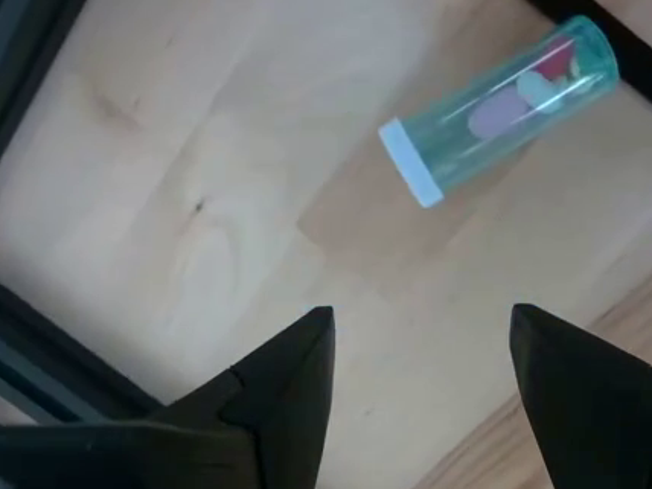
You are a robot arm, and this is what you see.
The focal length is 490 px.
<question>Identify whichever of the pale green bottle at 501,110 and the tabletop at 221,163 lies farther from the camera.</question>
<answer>The tabletop.</answer>
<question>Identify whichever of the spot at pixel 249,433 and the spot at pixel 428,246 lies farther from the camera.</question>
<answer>The spot at pixel 428,246.</answer>
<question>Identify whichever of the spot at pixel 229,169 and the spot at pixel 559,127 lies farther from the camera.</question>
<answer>The spot at pixel 229,169.</answer>
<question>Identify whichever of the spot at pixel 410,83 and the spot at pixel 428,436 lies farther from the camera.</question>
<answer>The spot at pixel 428,436.</answer>
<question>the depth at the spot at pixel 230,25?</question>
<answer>6.2 inches.</answer>
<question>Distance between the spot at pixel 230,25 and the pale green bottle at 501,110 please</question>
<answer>3.5 inches.</answer>
